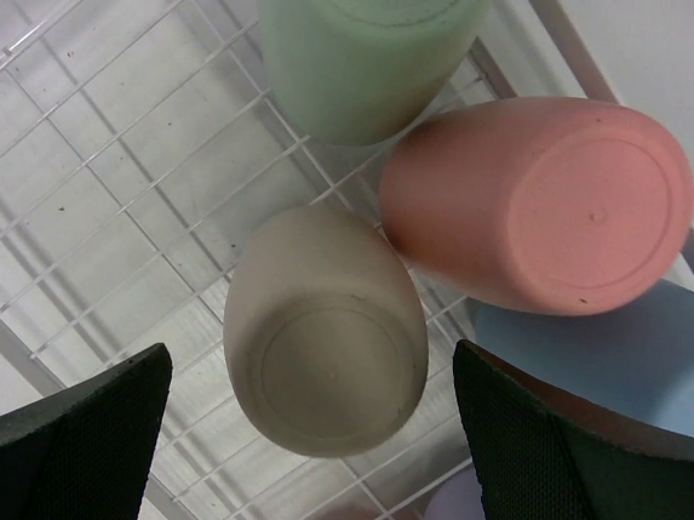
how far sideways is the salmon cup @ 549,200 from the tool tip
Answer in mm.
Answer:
Right 59mm.
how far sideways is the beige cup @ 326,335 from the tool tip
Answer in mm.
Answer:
Right 5mm.
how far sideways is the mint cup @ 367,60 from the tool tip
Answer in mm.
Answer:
Right 15mm.
